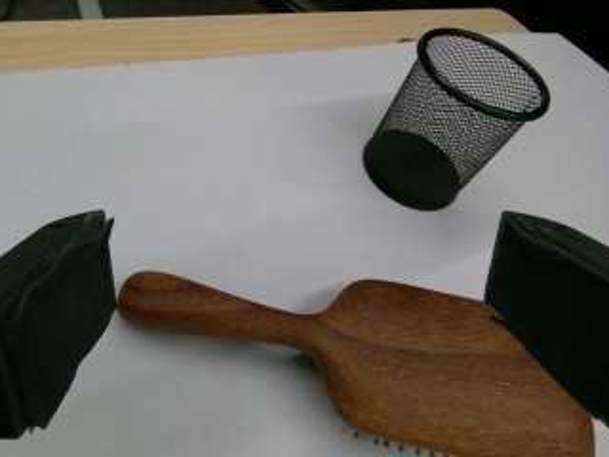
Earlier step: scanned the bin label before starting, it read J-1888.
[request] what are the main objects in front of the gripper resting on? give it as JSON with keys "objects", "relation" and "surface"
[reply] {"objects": ["wooden paddle brush", "black mesh pen cup"], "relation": "on", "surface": "white sheet covering the table"}
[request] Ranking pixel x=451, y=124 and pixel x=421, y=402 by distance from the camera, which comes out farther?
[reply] pixel x=451, y=124
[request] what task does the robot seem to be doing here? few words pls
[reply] Picking up a wooden hairbrush
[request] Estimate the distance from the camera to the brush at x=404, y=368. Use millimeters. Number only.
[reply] 202
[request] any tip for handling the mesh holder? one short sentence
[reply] Grip it gently so the thin wire mesh doesn't get bent.
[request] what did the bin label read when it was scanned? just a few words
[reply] It read J-1888
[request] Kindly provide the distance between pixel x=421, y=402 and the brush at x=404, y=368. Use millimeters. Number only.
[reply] 17
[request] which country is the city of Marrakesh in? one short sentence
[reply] Marrakesh is in Morocco.
